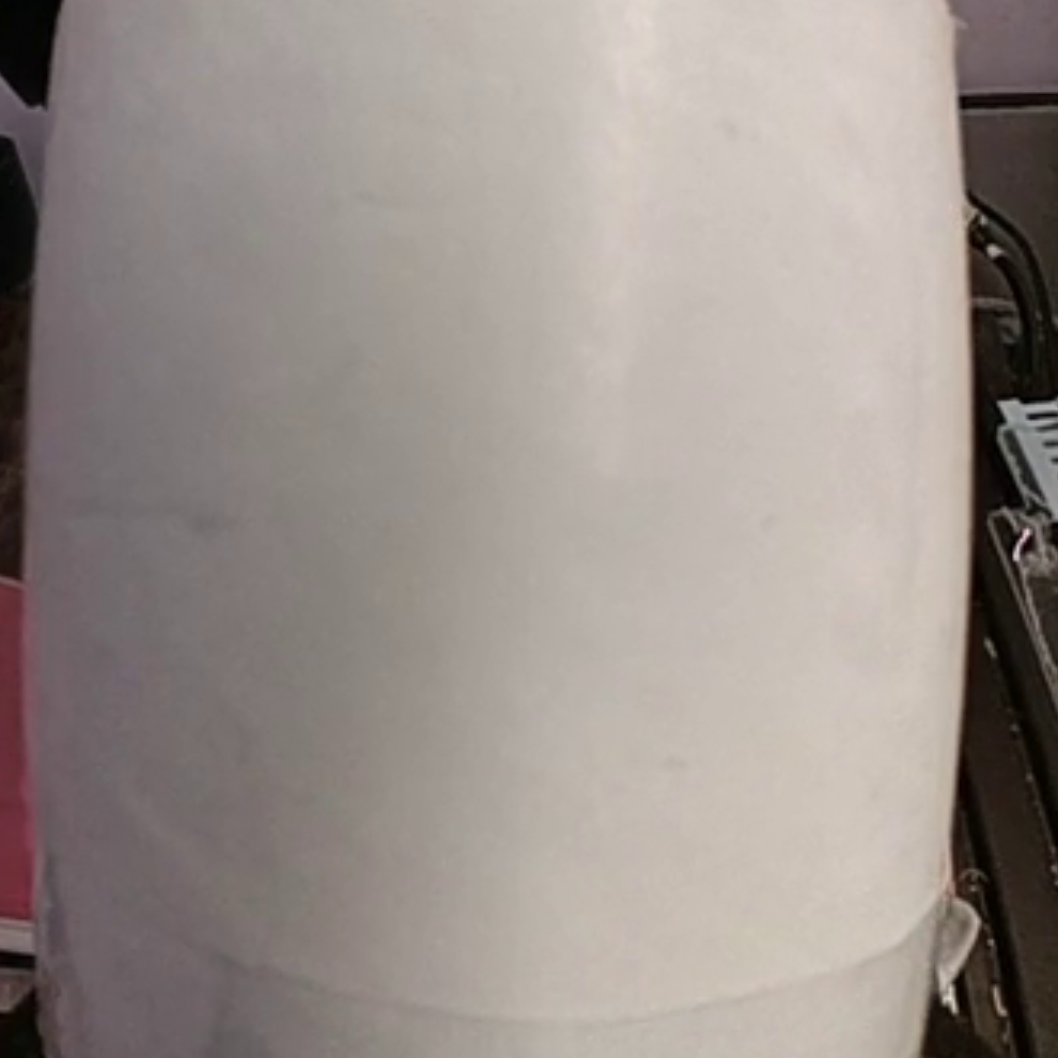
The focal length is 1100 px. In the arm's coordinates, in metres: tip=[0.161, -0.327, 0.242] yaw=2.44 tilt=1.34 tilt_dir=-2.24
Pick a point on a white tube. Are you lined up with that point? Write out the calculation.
White tube: at (504, 405)
Spot straight below the gripper: (470, 995)
Error right in the picture ≈ 0.010 m
Error up in the picture ≈ -0.004 m
Picture right, in the arm's axes = (cos(yaw), sin(yaw)) = (cos(2.44), sin(2.44)) = (-0.764, 0.645)
Picture up, in the arm's axes = (-sin(yaw), cos(yaw)) = (-0.645, -0.764)
Move = error right · picture right + error up · picture up = 0.010 · (-0.764, 0.645) + (-0.004) · (-0.645, -0.764) = (-0.005, 0.010) m
Target = tip + move = (0.161, -0.327) + (-0.005, 0.010) = (0.156, -0.317) m
Length of the move = √((-0.005)² + 0.010²) = 0.011 m
Lined up (within 0.02 m)? 0.011 < 0.02, so yes
